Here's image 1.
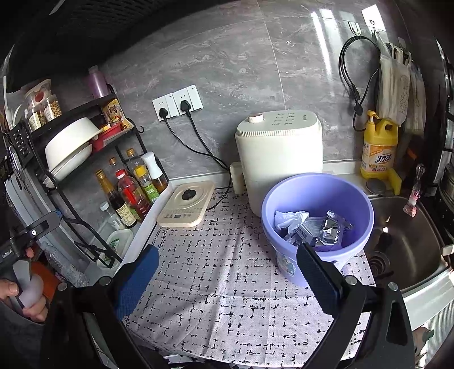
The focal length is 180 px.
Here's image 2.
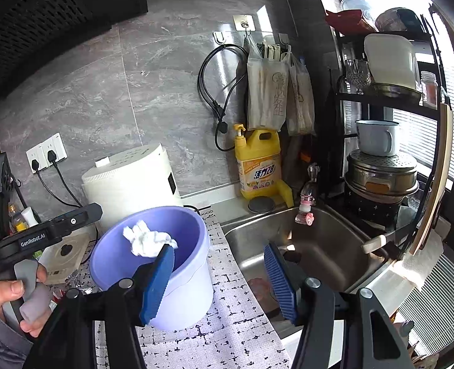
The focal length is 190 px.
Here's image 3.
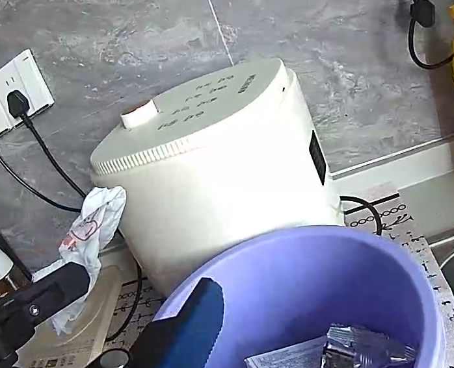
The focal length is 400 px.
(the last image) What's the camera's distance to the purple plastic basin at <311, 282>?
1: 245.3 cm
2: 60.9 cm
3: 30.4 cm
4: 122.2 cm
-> 3
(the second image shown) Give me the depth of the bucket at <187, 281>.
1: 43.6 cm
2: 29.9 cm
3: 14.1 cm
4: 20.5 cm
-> 4
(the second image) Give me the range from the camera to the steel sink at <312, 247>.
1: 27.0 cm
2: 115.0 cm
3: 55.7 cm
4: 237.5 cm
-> 3
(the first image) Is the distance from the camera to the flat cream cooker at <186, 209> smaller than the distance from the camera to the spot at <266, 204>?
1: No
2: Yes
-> 1
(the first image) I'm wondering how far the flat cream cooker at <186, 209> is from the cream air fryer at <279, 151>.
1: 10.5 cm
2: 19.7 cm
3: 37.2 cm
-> 3
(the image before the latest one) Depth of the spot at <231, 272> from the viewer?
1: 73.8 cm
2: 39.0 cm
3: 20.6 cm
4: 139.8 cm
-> 2
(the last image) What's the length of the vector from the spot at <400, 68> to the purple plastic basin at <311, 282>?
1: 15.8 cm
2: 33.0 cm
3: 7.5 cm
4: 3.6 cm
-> 2
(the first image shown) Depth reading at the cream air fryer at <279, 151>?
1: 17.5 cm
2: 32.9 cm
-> 2
